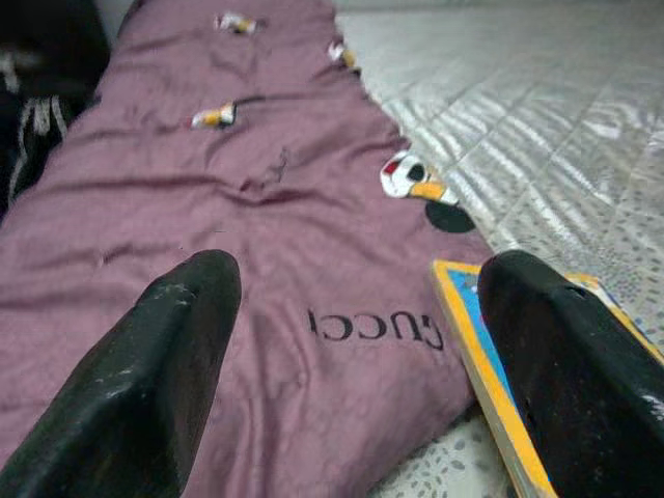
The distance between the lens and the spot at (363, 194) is 438 millimeters.
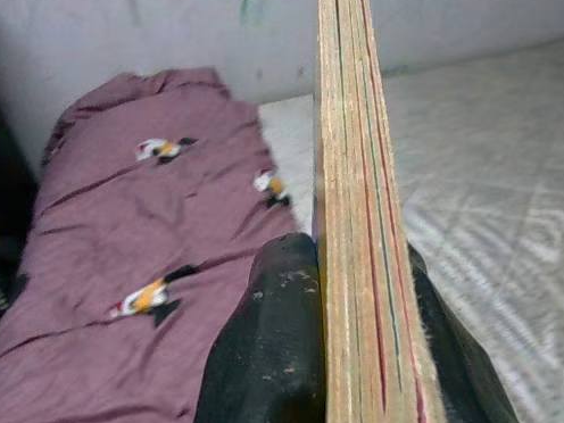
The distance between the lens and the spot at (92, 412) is 489 millimeters.
